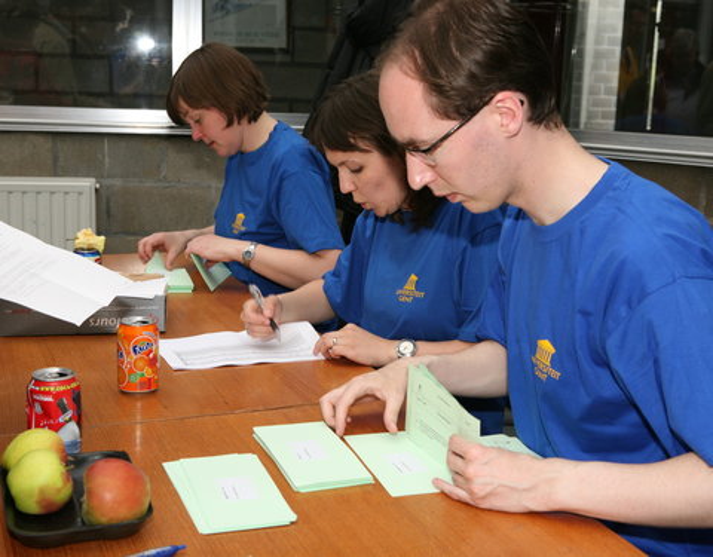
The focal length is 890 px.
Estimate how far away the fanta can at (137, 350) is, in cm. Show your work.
Opposite edges: (137, 316), (137, 393)
Real size: about 13.5 cm
Apparent size = 393 - 316 = 77 px
Depth = focal length * real size / apparent size = 890 * 13.5 / 77 = 156.0 cm
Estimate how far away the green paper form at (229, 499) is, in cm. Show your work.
Opposite edges: (162, 464), (296, 519)
Real size: about 19.0 cm
Apparent size = sqrt((296 - 162)^2 + (519 - 464)^2) = 145 px
Depth = focal length * real size / apparent size = 890 * 19.0 / 145 = 116.6 cm
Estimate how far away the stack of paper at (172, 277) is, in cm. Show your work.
Opposite edges: (149, 260), (192, 292)
Real size: about 15.6 cm
Apparent size = sqrt((192 - 149)^2 + (292 - 260)^2) = 54 px
Depth = focal length * real size / apparent size = 890 * 15.6 / 54 = 257.1 cm
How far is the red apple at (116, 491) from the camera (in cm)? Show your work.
Opposite edges: (83, 491), (150, 491)
Real size: about 7.8 cm
Apparent size = 150 - 83 = 67 px
Depth = focal length * real size / apparent size = 890 * 7.8 / 67 = 103.6 cm
